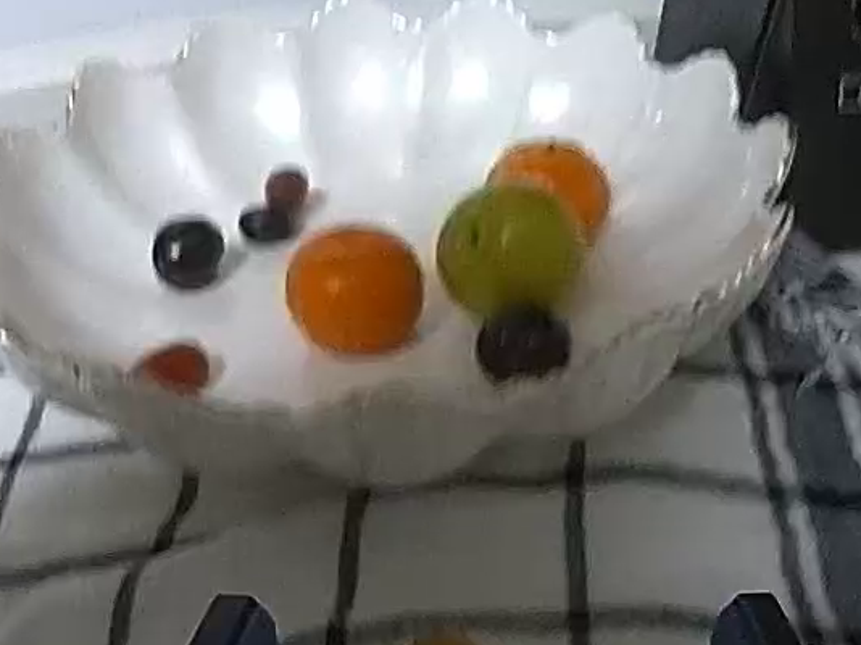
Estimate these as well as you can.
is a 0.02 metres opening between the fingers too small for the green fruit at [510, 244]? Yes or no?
yes
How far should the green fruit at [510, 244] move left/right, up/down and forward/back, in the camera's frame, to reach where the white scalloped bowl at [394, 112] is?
0.049 metres to the left, 0.072 metres up, 0.121 metres forward
